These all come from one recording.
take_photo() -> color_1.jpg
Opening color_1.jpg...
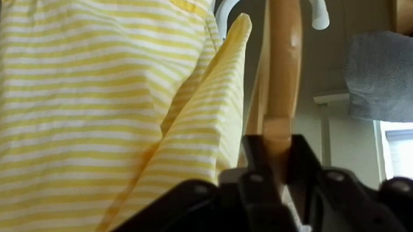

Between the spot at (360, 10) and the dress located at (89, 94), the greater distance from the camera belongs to the spot at (360, 10).
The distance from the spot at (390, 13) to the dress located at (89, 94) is 30 inches.
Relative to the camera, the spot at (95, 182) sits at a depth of 8 inches.
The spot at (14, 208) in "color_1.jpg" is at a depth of 8 inches.
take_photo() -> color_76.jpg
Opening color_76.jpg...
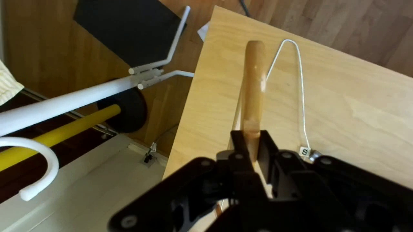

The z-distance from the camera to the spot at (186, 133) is 21 inches.
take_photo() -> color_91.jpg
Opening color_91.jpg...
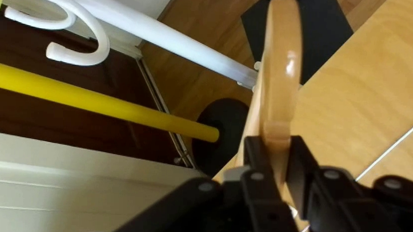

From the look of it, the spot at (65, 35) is 75 inches from the camera.
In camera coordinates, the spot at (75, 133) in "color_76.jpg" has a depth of 46 inches.
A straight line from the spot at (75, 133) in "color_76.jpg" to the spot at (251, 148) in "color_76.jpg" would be 48 inches long.
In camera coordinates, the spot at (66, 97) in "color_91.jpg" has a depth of 43 inches.
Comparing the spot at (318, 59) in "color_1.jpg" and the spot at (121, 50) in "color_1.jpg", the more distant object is the spot at (318, 59) in "color_1.jpg".
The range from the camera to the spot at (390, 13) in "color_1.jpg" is 32 inches.
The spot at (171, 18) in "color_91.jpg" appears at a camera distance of 84 inches.
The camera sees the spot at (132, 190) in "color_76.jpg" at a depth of 49 inches.
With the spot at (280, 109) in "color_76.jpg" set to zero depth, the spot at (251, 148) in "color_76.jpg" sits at -11 inches.
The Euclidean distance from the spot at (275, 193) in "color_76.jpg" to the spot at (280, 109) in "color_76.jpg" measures 13 inches.
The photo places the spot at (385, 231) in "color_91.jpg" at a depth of 4 inches.
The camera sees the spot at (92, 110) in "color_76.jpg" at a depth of 62 inches.
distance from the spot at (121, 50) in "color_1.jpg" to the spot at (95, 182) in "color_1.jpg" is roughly 3 inches
